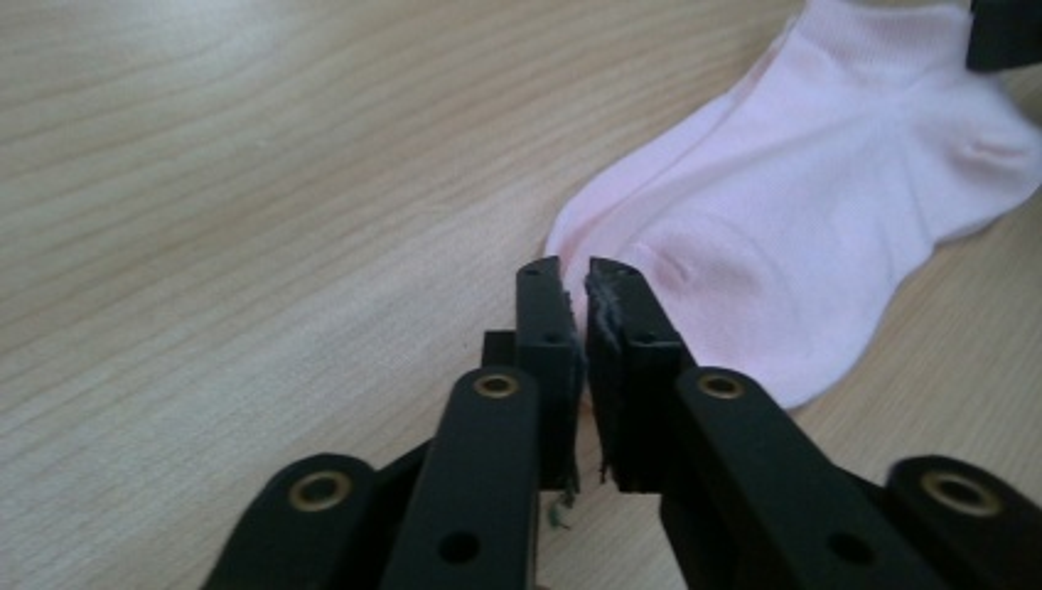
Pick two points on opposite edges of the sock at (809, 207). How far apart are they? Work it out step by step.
True size ~ 7.4 cm
Opposite edges: (727, 108), (887, 301)
Size in the image = sqrt((887 - 727)**2 + (301 - 108)**2) = 251 px
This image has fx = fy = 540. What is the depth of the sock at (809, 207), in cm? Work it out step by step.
Depth = focal length * true size / size in the image = 540 * 7.4 / 251 = 15.9 cm
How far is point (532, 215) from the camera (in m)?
0.142
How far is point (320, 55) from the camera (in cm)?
14.6
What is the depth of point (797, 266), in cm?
13.1
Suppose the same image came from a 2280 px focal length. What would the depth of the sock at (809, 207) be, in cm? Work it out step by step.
Depth = focal length * true size / size in the image = 2280 * 7.4 / 251 = 67.2 cm
